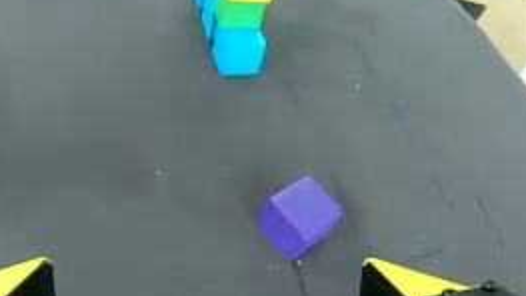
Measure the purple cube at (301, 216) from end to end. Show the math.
Physical size ~ 4.0 cm
Edge pixels: (273, 245), (326, 192)
Size in the image = sqrt((326 - 273)**2 + (245 - 192)**2) = 75 px
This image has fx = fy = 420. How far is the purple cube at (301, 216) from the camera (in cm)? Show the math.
Depth = focal length * physical size / size in the image = 420 * 4.0 / 75 = 22.4 cm
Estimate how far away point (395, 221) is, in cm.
24.8
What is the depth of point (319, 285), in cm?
21.6
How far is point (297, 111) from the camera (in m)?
0.300
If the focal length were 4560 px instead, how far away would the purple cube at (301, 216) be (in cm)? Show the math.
Depth = focal length * physical size / size in the image = 4560 * 4.0 / 75 = 243.2 cm
